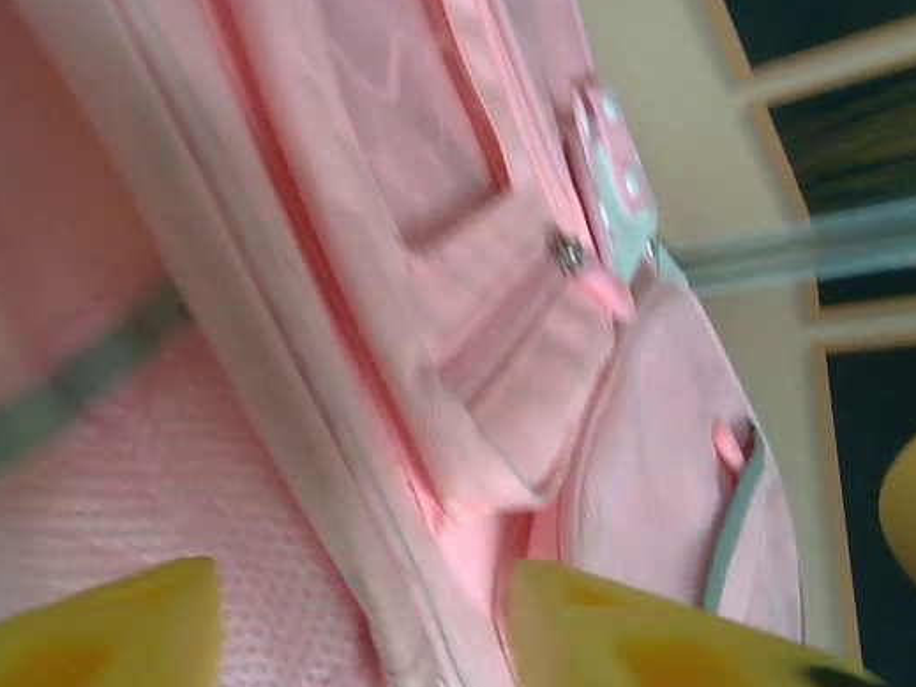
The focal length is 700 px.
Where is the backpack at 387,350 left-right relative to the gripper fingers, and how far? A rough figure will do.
4 mm right
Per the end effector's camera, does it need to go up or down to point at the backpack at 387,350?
Up
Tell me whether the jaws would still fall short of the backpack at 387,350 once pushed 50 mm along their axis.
No
